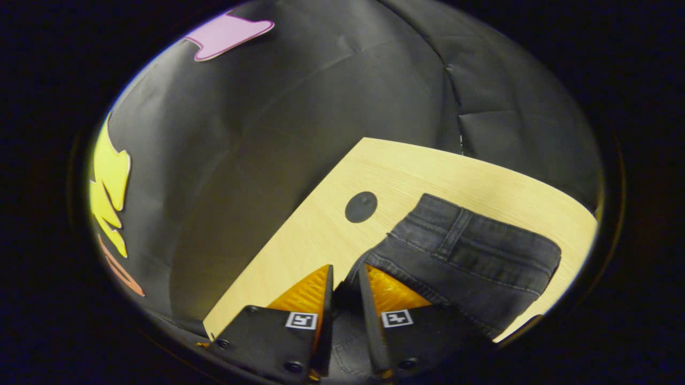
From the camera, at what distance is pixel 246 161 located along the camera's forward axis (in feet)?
0.857

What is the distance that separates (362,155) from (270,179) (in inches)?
7.55

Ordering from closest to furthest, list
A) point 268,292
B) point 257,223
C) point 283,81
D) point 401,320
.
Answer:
point 401,320 < point 283,81 < point 268,292 < point 257,223

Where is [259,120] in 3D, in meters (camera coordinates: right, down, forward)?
(-0.144, -0.149, 0.241)

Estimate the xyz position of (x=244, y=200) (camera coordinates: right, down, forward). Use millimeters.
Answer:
(-190, 8, 289)

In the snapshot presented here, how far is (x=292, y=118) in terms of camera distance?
276 mm

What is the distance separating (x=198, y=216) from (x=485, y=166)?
47.3cm

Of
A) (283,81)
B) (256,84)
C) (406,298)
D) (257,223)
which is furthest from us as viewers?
(257,223)

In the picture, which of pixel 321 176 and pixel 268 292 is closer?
pixel 268 292

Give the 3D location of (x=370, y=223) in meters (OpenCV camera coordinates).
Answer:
(0.036, 0.042, 0.228)

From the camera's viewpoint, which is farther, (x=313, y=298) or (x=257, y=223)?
(x=257, y=223)

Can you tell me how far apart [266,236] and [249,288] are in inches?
6.18

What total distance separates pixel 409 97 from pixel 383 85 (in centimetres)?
7.1

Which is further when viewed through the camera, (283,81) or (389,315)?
(283,81)

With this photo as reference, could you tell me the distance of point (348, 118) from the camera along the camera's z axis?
0.336 m

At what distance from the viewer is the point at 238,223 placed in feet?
0.988

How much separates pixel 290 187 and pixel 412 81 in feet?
1.358

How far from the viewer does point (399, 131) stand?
0.375 metres

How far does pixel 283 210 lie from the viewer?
35.7 cm

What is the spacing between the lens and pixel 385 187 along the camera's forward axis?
251 mm

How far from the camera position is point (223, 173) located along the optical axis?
0.242 m

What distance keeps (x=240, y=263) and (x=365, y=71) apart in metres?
0.598

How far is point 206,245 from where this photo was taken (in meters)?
0.268
